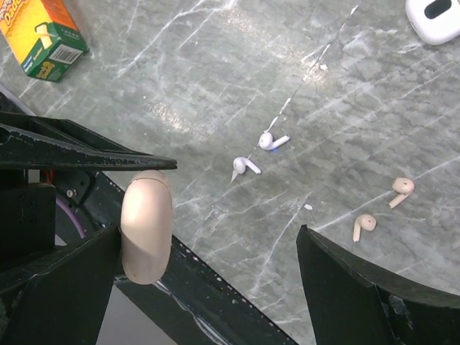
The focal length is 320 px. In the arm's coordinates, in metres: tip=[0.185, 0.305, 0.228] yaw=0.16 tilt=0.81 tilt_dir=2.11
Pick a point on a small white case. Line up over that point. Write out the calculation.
Small white case: at (438, 20)
Spot straight below the gripper: (288, 186)
Offset right in the image ≈ 0.124 m
Offset up in the image ≈ 0.144 m
Image right, in the arm's axes = (cos(yaw), sin(yaw)) = (cos(0.16), sin(0.16)) = (0.987, 0.159)
Image up, in the arm's axes = (-sin(yaw), cos(yaw)) = (-0.159, 0.987)
Move = offset right × image right + offset up × image up = 0.124 × (0.987, 0.159) + 0.144 × (-0.159, 0.987) = (0.099, 0.162) m
Target = tip + move = (0.185, 0.305) + (0.099, 0.162) = (0.284, 0.467) m
Length of the move = √(0.099² + 0.162²) = 0.190 m
Lined up to begin with (within 0.02 m)? 0.190 ≥ 0.02, so no
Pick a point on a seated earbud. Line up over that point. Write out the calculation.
Seated earbud: at (266, 143)
Spot straight below the gripper: (288, 186)
Offset right in the image ≈ -0.022 m
Offset up in the image ≈ 0.045 m
Image right, in the arm's axes = (cos(yaw), sin(yaw)) = (cos(0.16), sin(0.16)) = (0.987, 0.159)
Image up, in the arm's axes = (-sin(yaw), cos(yaw)) = (-0.159, 0.987)
Move = offset right × image right + offset up × image up = -0.022 × (0.987, 0.159) + 0.045 × (-0.159, 0.987) = (-0.029, 0.041) m
Target = tip + move = (0.185, 0.305) + (-0.029, 0.041) = (0.156, 0.346) m
Length of the move = √((-0.029)² + 0.041²) = 0.050 m
Lined up to begin with (within 0.02 m)? 0.050 ≥ 0.02, so no
